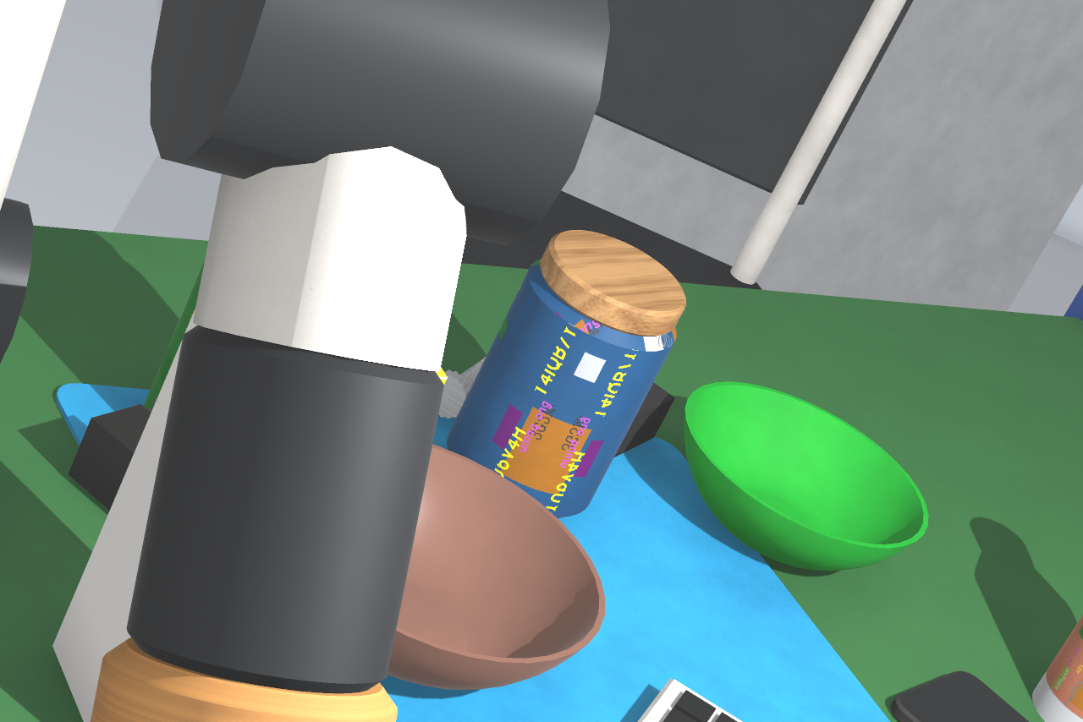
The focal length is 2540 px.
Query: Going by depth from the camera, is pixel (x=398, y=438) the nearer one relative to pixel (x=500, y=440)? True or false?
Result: true
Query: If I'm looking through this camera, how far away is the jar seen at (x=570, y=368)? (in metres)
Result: 1.22 m
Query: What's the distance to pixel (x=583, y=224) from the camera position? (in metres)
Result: 2.53 m
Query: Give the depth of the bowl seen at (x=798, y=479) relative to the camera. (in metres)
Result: 1.40 m
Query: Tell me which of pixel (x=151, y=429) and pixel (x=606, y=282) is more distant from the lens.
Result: pixel (x=606, y=282)
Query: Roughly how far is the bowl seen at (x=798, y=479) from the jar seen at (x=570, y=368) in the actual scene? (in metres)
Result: 0.23 m
